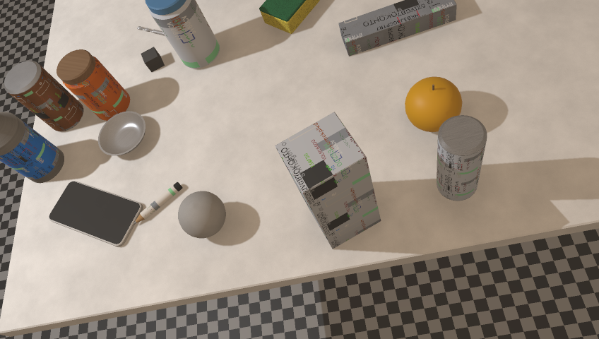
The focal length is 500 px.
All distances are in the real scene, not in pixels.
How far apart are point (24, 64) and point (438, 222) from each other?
689mm

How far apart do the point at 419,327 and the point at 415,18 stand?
0.832 m

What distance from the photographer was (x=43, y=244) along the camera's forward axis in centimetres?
78.2

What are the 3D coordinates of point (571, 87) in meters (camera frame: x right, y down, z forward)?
(0.384, -0.116, 0.700)

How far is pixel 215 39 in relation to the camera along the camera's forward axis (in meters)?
0.868

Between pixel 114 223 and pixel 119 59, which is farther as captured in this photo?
pixel 119 59

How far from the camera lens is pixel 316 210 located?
557 mm

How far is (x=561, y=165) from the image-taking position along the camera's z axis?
2.138ft

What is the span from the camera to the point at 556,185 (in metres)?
0.641

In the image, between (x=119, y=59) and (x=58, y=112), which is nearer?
(x=58, y=112)

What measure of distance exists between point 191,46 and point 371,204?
42.2 cm

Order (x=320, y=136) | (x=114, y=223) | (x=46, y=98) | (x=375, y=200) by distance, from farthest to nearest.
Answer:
(x=46, y=98), (x=114, y=223), (x=375, y=200), (x=320, y=136)

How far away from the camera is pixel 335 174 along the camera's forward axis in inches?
20.21

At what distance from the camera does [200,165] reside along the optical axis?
2.570ft

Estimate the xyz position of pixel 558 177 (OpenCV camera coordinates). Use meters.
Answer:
(0.337, 0.011, 0.646)

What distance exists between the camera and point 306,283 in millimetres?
1405

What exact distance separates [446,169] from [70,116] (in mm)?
640

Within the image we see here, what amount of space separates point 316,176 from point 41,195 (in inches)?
21.59

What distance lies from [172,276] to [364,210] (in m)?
0.295

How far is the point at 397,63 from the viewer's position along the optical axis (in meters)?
0.787

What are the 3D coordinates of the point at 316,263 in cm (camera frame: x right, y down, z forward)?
(2.2, 12.6, 66.7)

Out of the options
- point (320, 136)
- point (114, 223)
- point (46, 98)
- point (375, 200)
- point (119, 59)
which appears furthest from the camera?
point (119, 59)

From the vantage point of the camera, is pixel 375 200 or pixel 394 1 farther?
pixel 394 1
